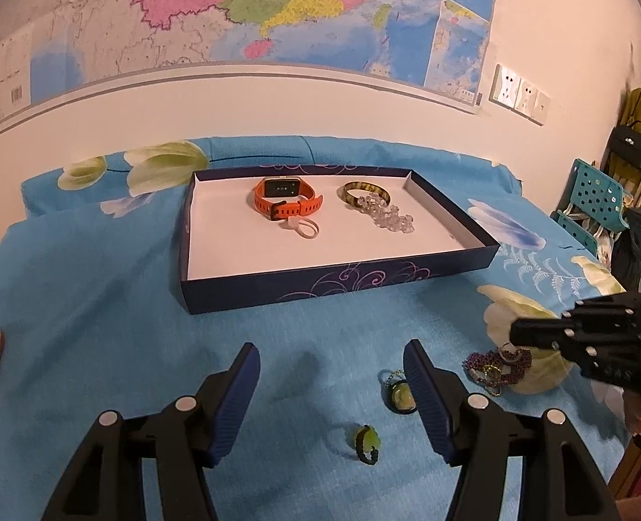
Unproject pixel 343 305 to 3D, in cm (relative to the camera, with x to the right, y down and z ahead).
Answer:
(1.7, 3.3, 21.0)

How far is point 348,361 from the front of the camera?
173mm

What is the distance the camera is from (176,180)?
352 millimetres

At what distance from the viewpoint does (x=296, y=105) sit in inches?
14.60

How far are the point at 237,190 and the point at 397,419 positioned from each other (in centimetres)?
28.4

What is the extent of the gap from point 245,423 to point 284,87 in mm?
395

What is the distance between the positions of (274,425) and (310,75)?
41.2 cm

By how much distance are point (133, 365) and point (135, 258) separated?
108 mm

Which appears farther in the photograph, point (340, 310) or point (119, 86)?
point (119, 86)

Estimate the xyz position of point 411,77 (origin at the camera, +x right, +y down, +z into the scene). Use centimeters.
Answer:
(14.6, -30.5, 38.5)

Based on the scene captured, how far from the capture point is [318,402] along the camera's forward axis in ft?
0.485

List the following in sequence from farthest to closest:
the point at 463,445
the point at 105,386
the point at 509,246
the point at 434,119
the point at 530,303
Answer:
the point at 434,119
the point at 509,246
the point at 530,303
the point at 105,386
the point at 463,445

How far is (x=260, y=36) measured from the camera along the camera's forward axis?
28.8 centimetres

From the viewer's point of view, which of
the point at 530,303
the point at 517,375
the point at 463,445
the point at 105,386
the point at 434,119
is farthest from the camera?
the point at 434,119

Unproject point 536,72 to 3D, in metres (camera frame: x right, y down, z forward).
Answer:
(0.498, -0.455, 0.414)

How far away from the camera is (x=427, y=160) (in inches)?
18.61

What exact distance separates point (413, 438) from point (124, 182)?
430 millimetres

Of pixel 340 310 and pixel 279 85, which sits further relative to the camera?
pixel 279 85

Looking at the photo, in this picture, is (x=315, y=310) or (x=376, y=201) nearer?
(x=315, y=310)

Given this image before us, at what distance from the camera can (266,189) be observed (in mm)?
312

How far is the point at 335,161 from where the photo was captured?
1.356 ft

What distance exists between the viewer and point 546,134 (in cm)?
54.6

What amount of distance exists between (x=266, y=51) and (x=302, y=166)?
17.7 cm
